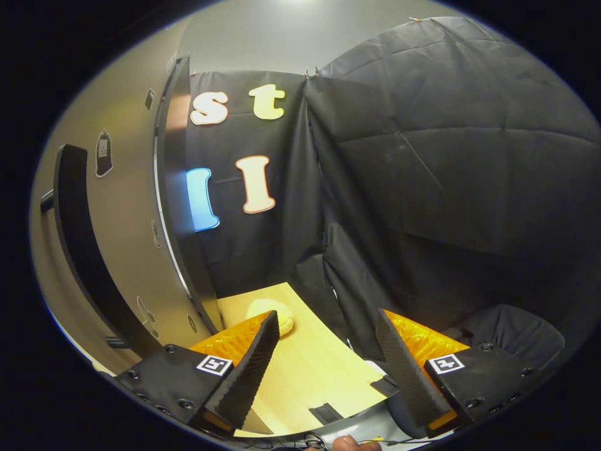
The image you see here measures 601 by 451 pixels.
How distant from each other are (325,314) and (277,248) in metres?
0.534

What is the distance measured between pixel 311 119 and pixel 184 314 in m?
1.180

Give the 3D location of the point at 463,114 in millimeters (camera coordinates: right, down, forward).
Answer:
(364, -305, 271)

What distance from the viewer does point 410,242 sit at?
565mm

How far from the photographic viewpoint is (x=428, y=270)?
1.731 ft

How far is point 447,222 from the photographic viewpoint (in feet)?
1.363

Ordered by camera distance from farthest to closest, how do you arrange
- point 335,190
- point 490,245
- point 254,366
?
point 335,190 → point 490,245 → point 254,366

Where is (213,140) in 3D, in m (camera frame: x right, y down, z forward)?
(-0.424, -0.452, 0.804)

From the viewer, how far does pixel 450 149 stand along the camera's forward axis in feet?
1.128

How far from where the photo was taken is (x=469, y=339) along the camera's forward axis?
0.410 metres

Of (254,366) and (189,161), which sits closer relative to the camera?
(254,366)

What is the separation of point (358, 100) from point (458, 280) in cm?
79.8

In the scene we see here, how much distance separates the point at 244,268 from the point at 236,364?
3.206 ft

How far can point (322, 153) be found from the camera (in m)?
0.993

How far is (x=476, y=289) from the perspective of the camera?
15.37 inches

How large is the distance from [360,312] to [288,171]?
3.138ft

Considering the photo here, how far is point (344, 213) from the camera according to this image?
37.92 inches

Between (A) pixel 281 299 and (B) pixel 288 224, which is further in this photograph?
(B) pixel 288 224

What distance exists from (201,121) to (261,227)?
698mm

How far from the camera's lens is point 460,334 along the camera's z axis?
45.0 cm

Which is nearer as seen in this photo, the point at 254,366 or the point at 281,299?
the point at 254,366

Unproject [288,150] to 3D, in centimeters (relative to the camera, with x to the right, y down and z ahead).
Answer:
(-7.5, -47.6, 104.8)

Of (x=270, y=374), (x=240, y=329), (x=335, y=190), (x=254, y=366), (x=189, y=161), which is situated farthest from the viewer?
(x=335, y=190)
